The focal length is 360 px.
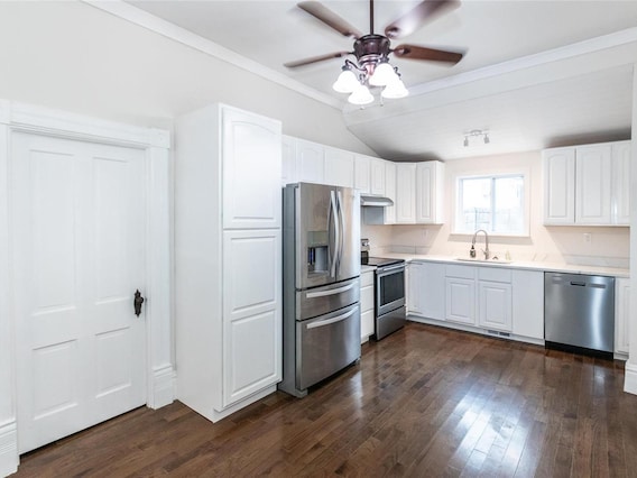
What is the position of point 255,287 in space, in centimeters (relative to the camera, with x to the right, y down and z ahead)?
(-51, 39, 290)

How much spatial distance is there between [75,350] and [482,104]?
4.41 metres

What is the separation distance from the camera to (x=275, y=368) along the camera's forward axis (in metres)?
3.10

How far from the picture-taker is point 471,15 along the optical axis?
2731 mm

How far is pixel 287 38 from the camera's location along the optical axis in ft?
10.3

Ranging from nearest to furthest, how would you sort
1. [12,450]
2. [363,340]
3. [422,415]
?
[12,450] → [422,415] → [363,340]

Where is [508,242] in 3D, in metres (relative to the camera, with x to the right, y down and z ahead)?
(2.67, 0.05, 5.03)

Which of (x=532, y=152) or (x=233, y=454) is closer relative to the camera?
(x=233, y=454)

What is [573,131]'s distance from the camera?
417cm

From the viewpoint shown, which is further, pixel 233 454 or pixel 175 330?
pixel 175 330

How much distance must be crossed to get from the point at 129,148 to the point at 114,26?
2.85 ft

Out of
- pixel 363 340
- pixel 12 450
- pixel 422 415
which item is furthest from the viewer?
pixel 363 340

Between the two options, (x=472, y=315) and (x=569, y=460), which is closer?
(x=569, y=460)

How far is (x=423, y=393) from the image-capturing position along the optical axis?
3101 millimetres

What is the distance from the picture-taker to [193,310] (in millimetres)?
2877

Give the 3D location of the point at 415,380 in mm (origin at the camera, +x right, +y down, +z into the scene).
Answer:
(903, 1319, 3339)

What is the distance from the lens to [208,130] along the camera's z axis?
270cm

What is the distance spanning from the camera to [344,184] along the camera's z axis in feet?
14.5

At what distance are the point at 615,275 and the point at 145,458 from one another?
4.50 m

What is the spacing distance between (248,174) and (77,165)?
1166 mm

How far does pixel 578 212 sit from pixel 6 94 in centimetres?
534

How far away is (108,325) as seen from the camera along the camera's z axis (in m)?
2.72

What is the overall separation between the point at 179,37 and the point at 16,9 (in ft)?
3.57
